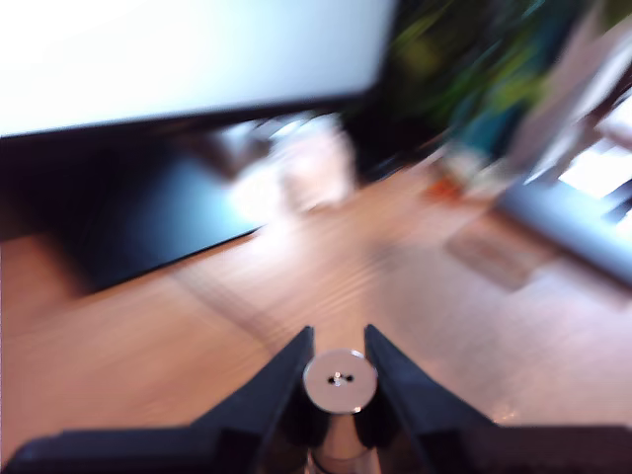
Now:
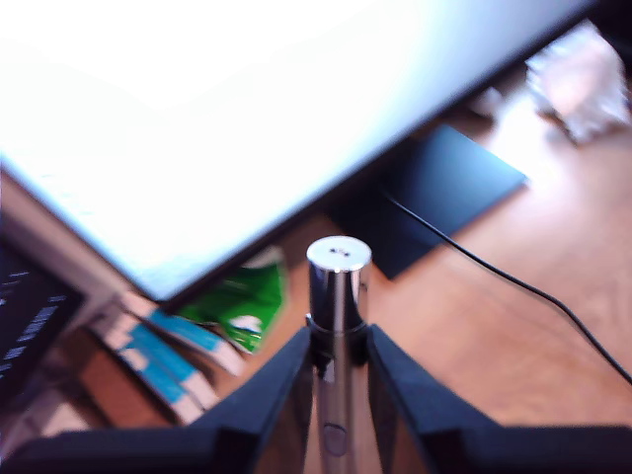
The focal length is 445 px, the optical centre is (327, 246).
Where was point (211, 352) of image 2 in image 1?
out of view
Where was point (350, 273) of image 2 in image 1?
moved
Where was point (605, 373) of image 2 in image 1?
hidden
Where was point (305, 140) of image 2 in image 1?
[58, 56]
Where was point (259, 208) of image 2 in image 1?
out of view
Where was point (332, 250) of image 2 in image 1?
moved
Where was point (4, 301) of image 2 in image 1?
out of view
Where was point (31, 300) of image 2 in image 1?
out of view
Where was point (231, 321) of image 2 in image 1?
out of view
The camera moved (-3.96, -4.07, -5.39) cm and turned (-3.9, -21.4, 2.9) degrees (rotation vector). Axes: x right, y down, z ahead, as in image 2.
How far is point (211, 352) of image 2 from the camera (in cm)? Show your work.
Same point in image 1: out of view, so can't triangulate
Depth ≈ 43.2 cm
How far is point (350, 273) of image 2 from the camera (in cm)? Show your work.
Same point in image 1: it moved, so can't triangulate
Depth ≈ 10.7 cm
